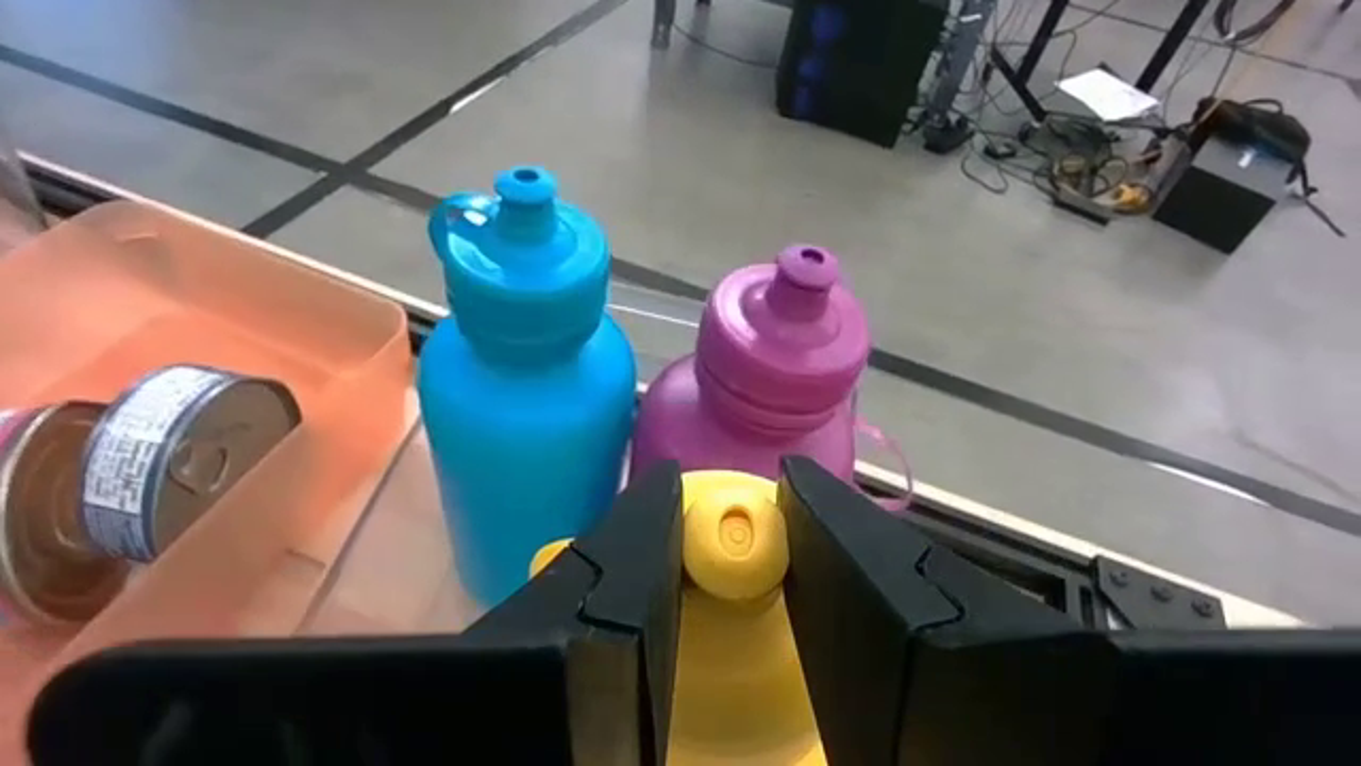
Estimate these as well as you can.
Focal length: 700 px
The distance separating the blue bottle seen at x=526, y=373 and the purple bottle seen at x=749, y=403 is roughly 67 mm.
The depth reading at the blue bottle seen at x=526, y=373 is 206 mm.
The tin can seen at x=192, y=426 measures 50 mm across.
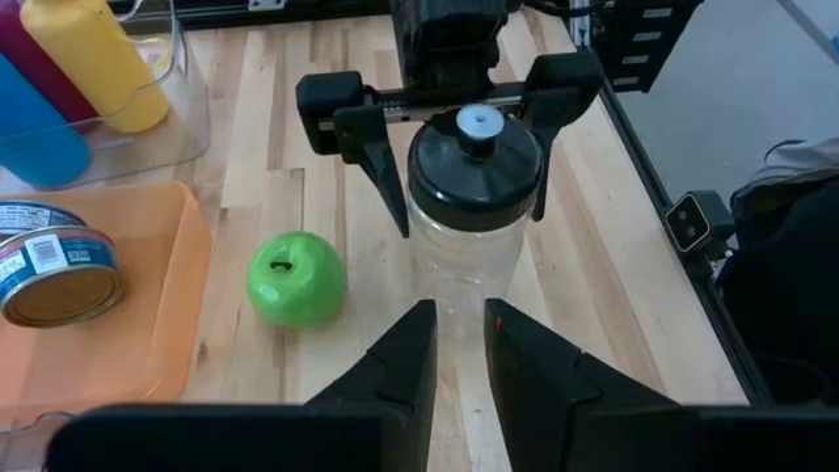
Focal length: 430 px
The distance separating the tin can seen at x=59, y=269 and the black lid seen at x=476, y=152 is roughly 333 mm.
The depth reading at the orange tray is 362 mm.
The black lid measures 65 mm across.
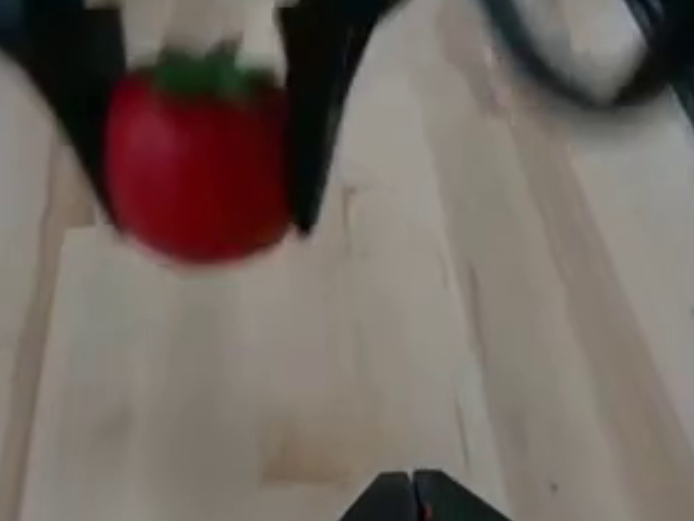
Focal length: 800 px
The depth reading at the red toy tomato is 220 mm.
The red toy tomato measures 51 mm across.
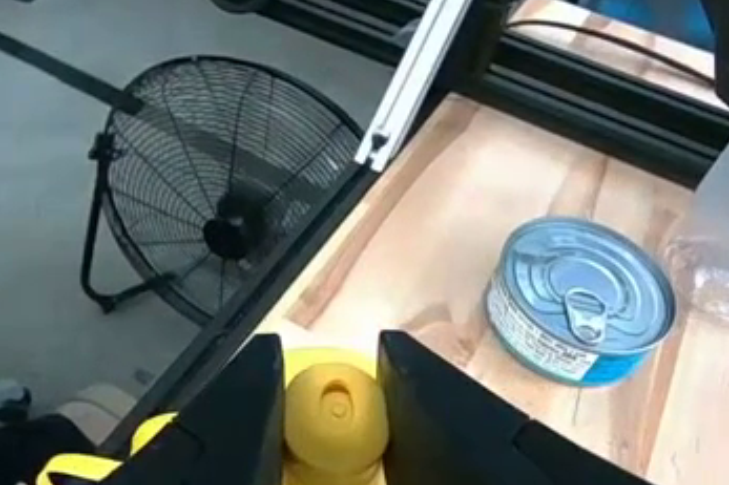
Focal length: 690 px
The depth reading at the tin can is 323 mm.
